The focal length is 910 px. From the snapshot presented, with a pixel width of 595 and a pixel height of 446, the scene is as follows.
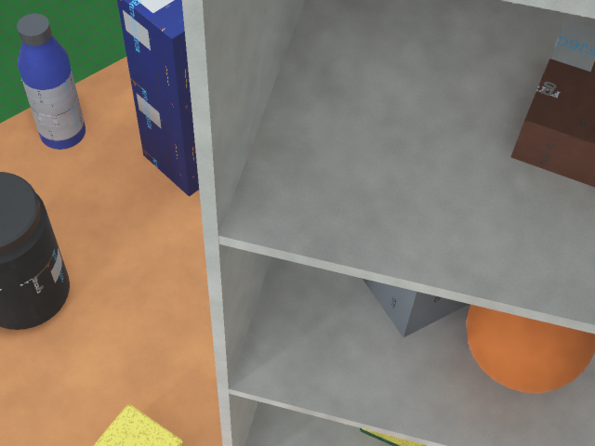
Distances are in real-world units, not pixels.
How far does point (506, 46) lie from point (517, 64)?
1.5cm

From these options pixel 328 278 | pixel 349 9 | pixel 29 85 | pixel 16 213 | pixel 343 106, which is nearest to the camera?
pixel 343 106

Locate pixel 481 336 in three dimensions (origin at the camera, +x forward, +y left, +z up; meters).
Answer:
(0.585, -0.117, -0.073)

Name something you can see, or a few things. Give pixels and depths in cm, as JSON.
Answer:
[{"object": "jar", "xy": [6, 249], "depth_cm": 74.4}, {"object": "bottle", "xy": [49, 84], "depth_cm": 89.0}]

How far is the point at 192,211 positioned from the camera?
93.4 centimetres

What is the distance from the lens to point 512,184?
1.581 feet

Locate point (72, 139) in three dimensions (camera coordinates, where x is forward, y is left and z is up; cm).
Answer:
(96.8, 23.9, 8.9)

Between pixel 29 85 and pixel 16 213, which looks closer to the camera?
pixel 16 213

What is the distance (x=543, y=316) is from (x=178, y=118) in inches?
19.00

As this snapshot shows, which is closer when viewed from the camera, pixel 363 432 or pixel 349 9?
pixel 349 9

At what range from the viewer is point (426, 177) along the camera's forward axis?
0.482m

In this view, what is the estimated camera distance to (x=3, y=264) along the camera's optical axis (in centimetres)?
75.2

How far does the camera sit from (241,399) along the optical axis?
692 millimetres

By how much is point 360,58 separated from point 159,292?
422mm

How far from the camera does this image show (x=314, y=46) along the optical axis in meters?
0.533

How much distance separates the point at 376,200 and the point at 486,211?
5.7 cm

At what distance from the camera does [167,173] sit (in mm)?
948

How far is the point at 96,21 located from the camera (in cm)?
199.8
